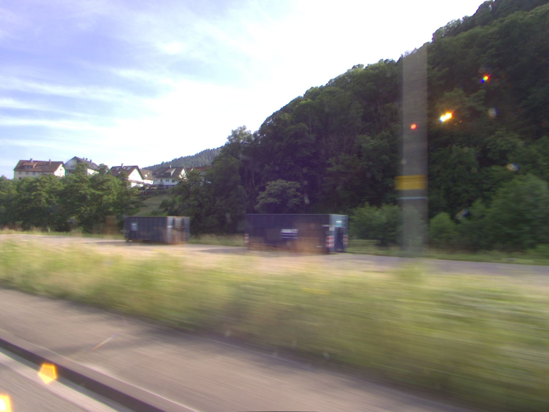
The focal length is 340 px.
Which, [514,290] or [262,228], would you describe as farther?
[262,228]

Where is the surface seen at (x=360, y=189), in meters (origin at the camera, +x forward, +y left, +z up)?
(75.82, -19.33, 3.58)

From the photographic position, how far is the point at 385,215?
33.0 m

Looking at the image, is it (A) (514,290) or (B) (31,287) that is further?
(A) (514,290)

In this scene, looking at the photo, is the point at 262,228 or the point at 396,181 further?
the point at 396,181

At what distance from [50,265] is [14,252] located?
1965 millimetres

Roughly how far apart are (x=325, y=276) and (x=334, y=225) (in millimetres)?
9867

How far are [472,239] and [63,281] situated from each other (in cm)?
3238

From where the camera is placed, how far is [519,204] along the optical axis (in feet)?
86.3

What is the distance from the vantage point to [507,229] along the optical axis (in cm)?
2557

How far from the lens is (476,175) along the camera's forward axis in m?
62.4

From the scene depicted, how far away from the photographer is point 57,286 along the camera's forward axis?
620 cm

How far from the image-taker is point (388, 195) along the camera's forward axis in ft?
227

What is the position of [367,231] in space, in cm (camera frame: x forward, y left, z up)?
(3492, -972, -254)

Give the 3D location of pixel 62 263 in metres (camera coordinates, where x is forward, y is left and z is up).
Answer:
(6.79, 4.24, -1.12)

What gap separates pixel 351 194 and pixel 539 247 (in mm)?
51293

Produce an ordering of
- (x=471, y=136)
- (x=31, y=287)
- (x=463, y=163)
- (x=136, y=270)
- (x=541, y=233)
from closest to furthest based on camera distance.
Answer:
(x=136, y=270) < (x=31, y=287) < (x=541, y=233) < (x=463, y=163) < (x=471, y=136)

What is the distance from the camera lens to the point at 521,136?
6921 cm

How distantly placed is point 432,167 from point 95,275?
238ft

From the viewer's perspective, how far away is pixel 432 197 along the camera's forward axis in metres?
62.0

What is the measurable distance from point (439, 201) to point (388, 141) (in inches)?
705

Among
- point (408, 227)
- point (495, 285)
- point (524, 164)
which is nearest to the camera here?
point (495, 285)

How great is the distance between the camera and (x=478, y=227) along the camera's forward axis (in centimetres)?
2932
